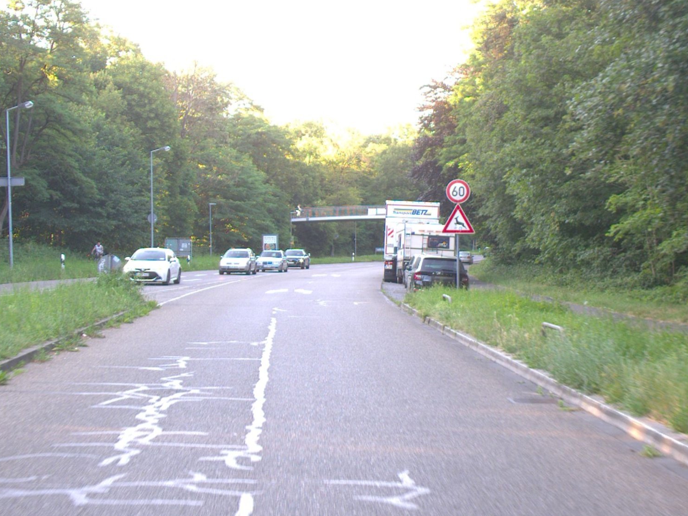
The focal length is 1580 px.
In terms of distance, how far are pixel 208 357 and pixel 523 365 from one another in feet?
15.1

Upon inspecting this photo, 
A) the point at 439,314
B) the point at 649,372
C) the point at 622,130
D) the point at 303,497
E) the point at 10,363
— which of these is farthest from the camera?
the point at 439,314

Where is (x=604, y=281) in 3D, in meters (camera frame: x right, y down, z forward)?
(8.28, 0.75, 50.65)

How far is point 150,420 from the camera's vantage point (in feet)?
46.1

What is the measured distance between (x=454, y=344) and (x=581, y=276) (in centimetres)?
3056

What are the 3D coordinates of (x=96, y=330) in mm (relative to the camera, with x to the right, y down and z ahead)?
(-4042, 1184, 25848)

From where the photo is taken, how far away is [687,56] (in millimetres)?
17869

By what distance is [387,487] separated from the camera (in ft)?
33.6

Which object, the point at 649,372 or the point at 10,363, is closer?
the point at 649,372

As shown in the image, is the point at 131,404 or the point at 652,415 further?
the point at 131,404

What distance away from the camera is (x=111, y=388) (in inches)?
673

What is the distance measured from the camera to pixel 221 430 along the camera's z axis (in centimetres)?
1338

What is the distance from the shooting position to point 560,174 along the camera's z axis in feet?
168

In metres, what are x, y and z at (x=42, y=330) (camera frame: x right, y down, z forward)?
(-4.31, 1.04, 22.62)

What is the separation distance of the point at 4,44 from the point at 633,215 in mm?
30568

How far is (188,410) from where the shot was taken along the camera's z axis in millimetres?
14906

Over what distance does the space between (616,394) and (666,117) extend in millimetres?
4817

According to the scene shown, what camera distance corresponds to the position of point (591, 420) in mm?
14445

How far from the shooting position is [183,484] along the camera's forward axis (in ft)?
34.0

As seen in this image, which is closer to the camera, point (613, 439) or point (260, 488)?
point (260, 488)

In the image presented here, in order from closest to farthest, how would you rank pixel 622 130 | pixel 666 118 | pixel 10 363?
pixel 10 363 → pixel 666 118 → pixel 622 130

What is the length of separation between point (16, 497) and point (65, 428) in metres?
3.63

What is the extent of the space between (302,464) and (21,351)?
364 inches
